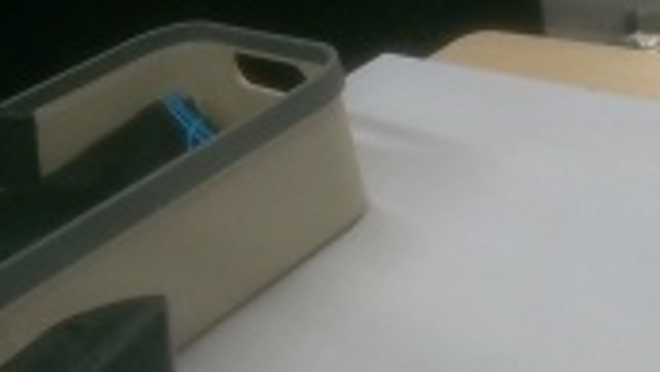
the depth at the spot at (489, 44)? 68.6 centimeters
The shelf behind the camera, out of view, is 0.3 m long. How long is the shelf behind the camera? 0.3 m
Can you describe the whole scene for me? A beige container with a grey rim and a handle hole sits on a white surface, with something dark and some bright blue strands inside it. Dark shapes, probably gripper fingers, show at the left and lower edges. The background is mostly black, with a tan surface at the upper right.
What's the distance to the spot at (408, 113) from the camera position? 56.6 centimeters
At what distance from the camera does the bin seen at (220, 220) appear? 40.5 centimeters
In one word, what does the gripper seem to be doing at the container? Reaching
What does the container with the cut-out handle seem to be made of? It seems to be made of plastic.
